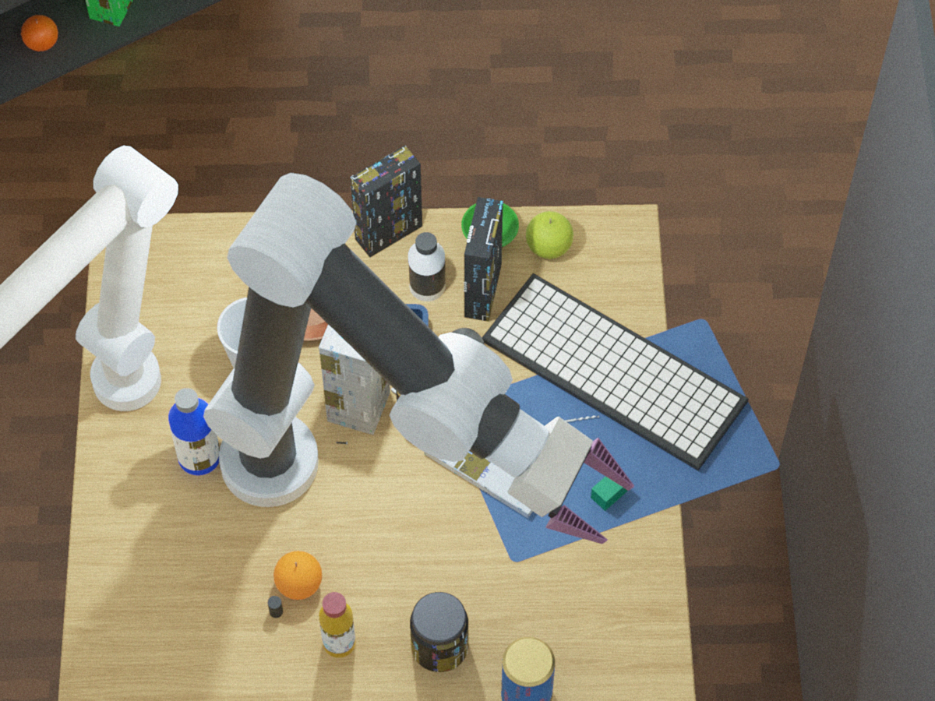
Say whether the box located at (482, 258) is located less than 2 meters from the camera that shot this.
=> No
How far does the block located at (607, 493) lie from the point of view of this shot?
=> Roughly 3.03 meters from the viewpoint.
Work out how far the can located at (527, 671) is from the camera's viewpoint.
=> Maybe 2.81 meters.
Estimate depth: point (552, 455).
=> The depth is 2.61 meters.
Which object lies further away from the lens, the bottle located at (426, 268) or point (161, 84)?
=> Probably point (161, 84).
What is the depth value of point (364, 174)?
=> I'd estimate 3.13 meters.
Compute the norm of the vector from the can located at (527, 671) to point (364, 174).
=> That's roughly 0.75 meters.
